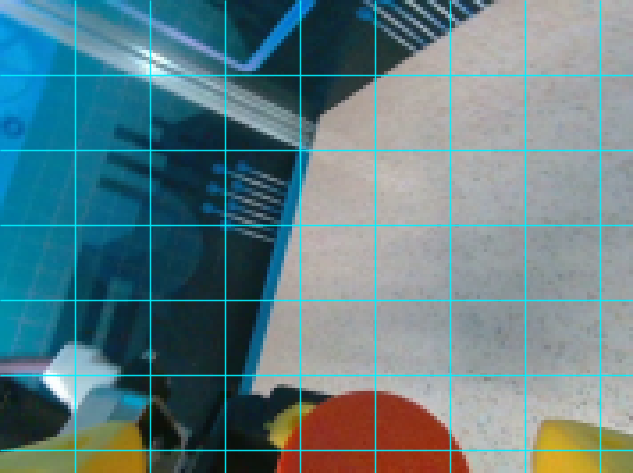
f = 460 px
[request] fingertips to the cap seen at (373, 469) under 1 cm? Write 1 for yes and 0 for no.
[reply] 0
